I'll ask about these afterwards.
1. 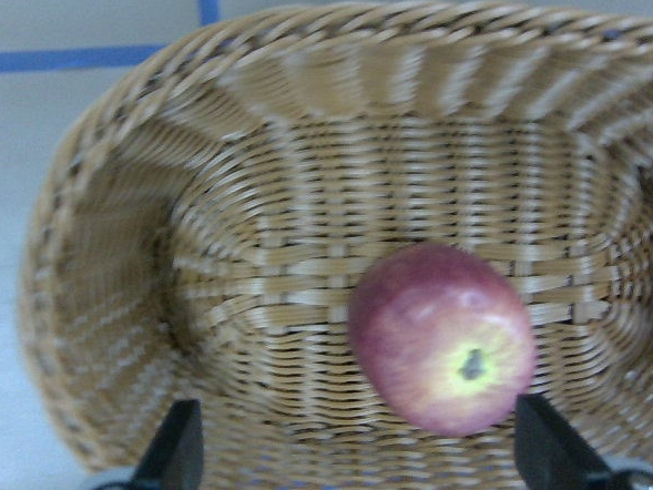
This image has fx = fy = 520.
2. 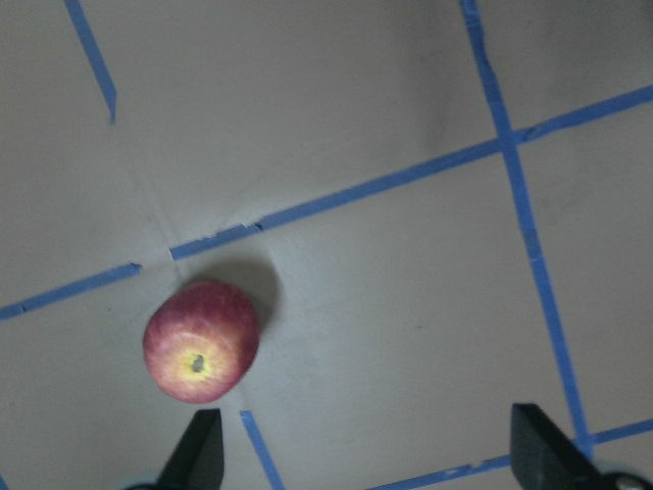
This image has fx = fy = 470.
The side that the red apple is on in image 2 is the left.
